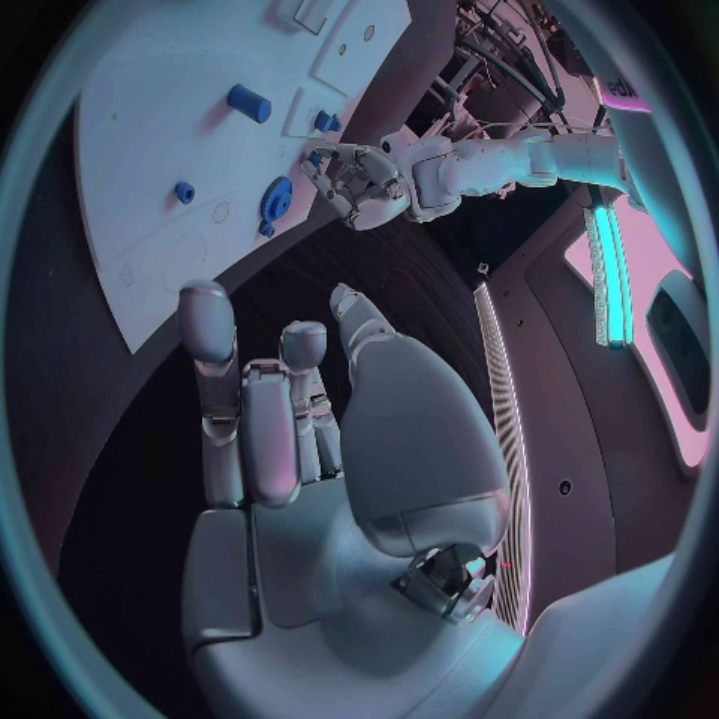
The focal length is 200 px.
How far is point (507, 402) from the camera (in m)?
1.751
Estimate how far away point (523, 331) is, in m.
1.846
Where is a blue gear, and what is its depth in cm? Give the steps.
Pixel: (276, 202)
Endpoints: (261, 231), (287, 178)
Apparent size = √((287 − 261)² + (231 − 178)²) = 59 px
True size ≈ 7.7 cm
Distance = focal length × true size / apparent size = 200 × 7.7 / 59 = 26.1 cm
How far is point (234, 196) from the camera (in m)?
0.184
